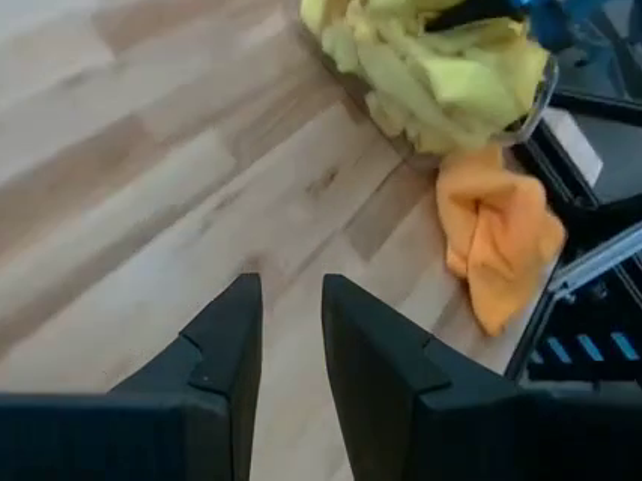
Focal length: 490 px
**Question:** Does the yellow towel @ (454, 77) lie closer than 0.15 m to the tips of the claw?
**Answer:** no

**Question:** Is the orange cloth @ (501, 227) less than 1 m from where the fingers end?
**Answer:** yes

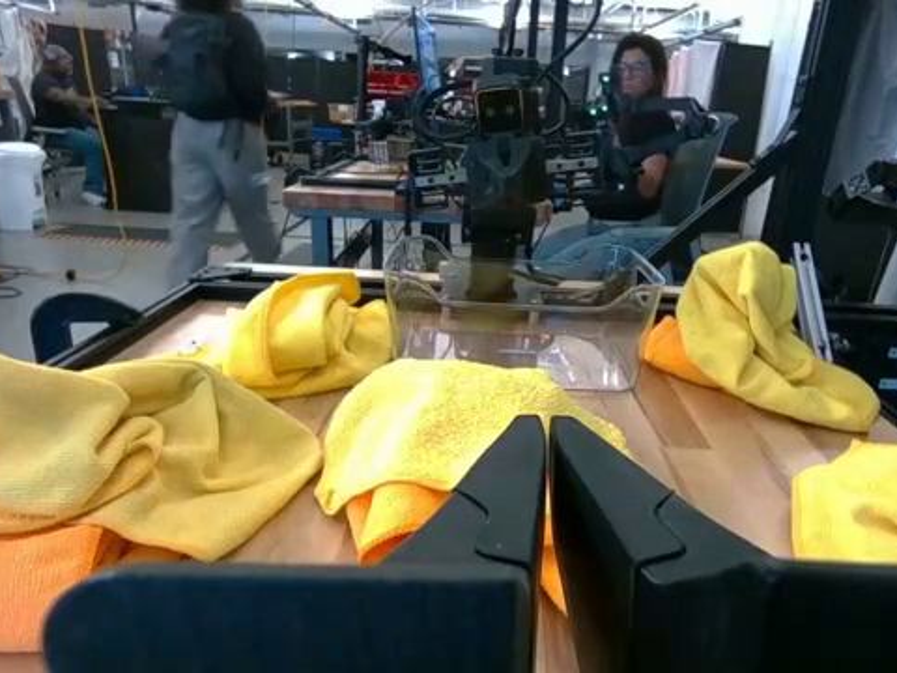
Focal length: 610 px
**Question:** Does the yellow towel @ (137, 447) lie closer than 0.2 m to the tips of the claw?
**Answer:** no

